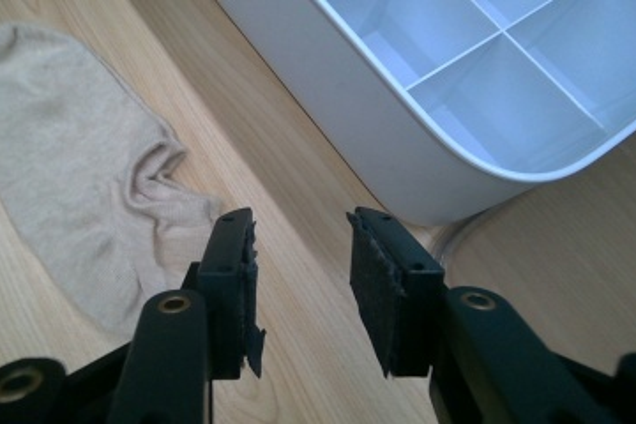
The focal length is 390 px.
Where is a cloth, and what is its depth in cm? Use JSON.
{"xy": [78, 151], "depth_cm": 20.4}
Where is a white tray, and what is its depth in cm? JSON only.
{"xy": [469, 96], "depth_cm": 20.1}
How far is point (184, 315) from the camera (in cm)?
6.6
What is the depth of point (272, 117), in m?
0.216
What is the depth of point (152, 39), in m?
0.228
